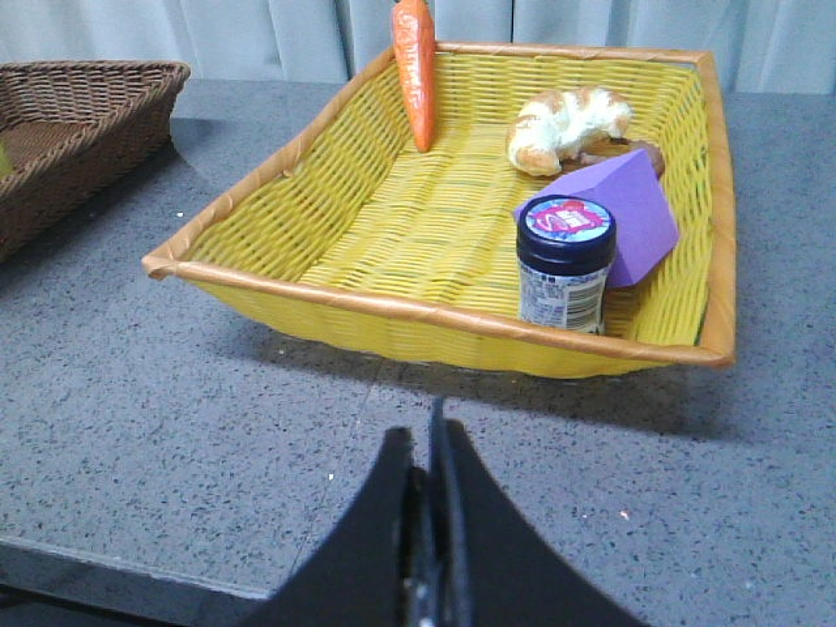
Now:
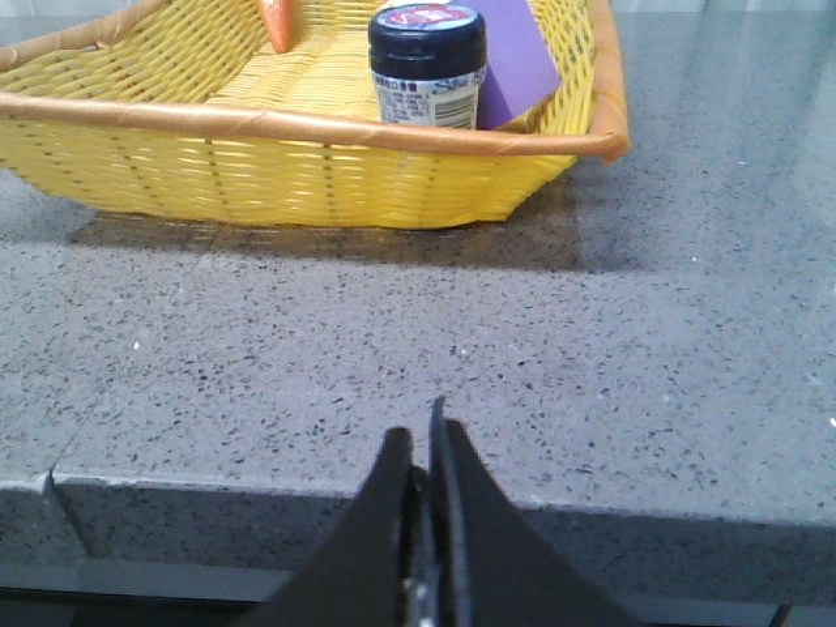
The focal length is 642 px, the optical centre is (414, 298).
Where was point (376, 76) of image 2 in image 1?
[522, 264]
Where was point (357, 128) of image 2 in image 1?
[508, 329]
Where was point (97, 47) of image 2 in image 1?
[283, 175]
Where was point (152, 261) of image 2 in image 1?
[333, 389]
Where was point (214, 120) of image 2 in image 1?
[399, 312]
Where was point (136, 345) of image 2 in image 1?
[330, 476]
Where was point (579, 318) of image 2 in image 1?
[681, 490]
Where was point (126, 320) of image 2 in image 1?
[320, 450]
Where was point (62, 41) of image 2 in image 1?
[260, 178]
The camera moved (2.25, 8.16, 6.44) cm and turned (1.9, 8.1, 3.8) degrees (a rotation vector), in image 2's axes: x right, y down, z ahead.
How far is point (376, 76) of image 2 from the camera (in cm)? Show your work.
Same point in image 1: (522, 264)
Lens distortion: small
Corrected for the turn = (522, 264) rotated by (-1.9, -8.1, -3.8) degrees = (428, 282)
Shift in y = 282 - 76 = 206 px
Pixels from centre = 282 - 298 = -16 px
Depth = (focal length * move down - pixels from centre * move ahead) / shift = (642 * 8.16 - (-16) * 6.44) / 206 = (5238.72 - (-103.04)) / 206 = 5341.76 / 206 = 25.9 cm
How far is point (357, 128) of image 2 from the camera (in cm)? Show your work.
Same point in image 1: (508, 329)
Lens distortion: small
Corrected for the turn = (508, 329) rotated by (-1.9, -8.1, -3.8) degrees = (419, 347)
Shift in y = 347 - 128 = 219 px
Pixels from centre = 347 - 298 = 49 px
Depth = (focal length * move down - pixels from centre * move ahead) / shift = (642 * 8.16 - 49 * 6.44) / 219 = (5238.72 - 315.56) / 219 = 4923.16 / 219 = 22.5 cm
